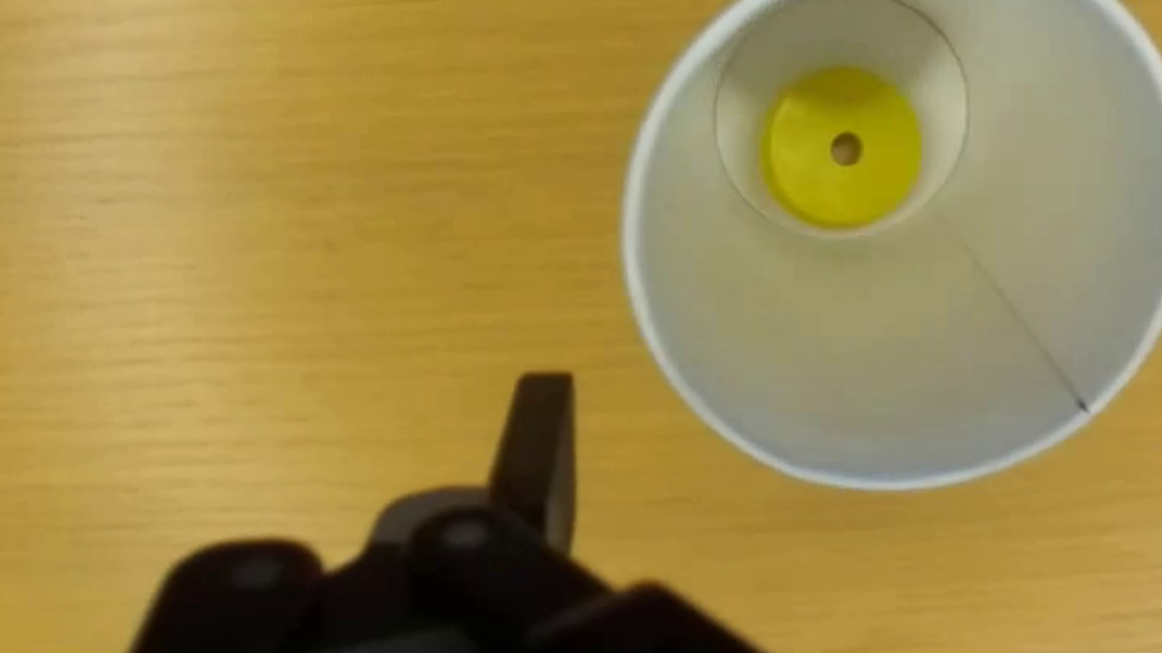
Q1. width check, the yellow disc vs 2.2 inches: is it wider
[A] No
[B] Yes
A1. [A]

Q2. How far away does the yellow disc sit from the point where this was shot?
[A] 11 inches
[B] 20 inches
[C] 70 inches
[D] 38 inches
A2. [A]

